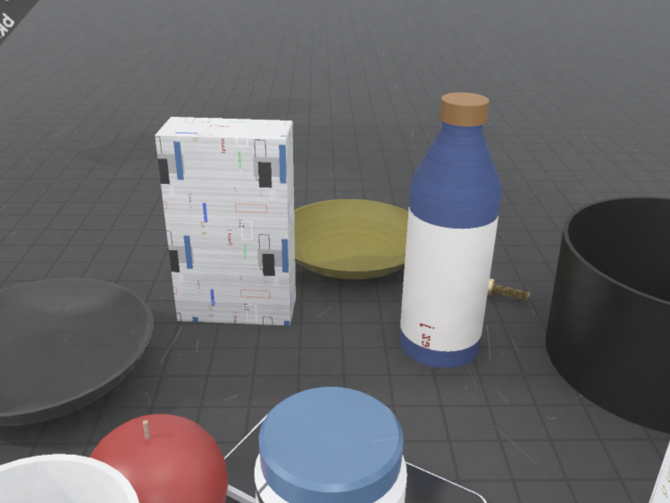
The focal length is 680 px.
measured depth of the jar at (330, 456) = 25.3 cm
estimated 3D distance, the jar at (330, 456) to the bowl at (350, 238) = 41.7 cm
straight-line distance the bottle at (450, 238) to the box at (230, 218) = 16.1 cm
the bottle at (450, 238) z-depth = 44.2 cm
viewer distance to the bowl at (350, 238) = 66.0 cm
